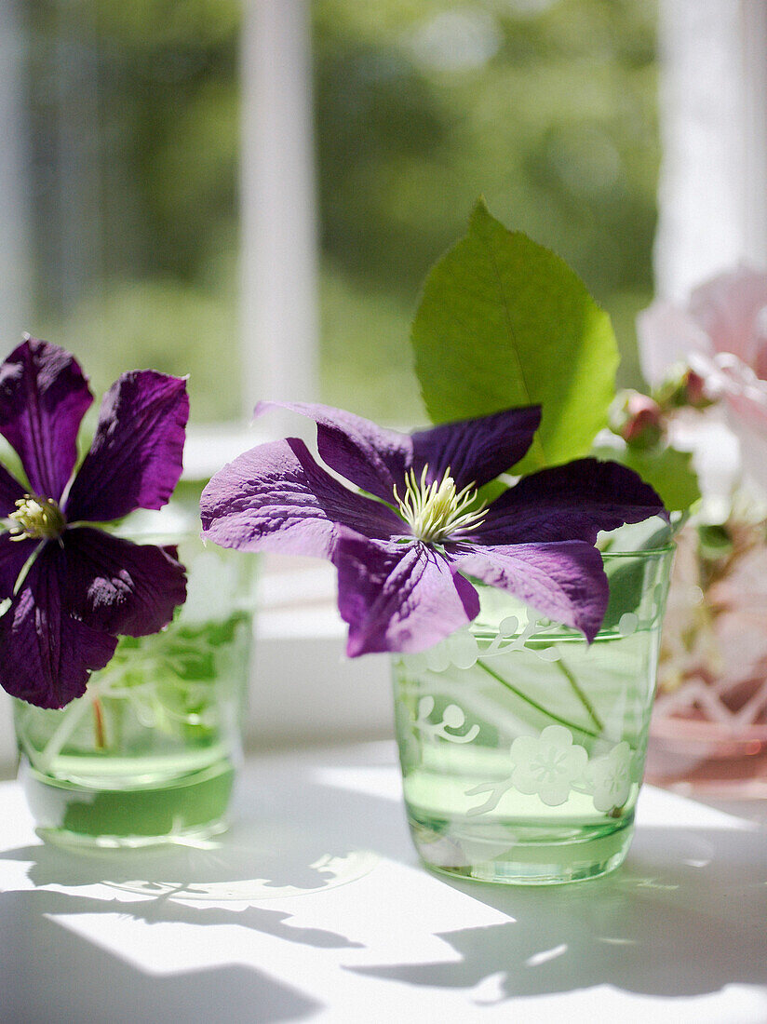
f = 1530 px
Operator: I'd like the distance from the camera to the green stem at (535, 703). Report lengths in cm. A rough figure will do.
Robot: 41 cm or so.
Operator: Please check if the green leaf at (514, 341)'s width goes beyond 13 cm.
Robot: Nope
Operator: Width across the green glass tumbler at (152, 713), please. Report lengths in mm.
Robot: I'd put it at 66 mm.
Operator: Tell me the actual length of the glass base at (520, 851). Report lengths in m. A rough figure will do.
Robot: It comes to about 0.06 m.
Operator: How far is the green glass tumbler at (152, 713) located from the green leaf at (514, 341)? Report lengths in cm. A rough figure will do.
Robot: Estimated: 15 cm.
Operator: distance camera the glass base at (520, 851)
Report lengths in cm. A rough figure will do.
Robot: Close to 40 cm.
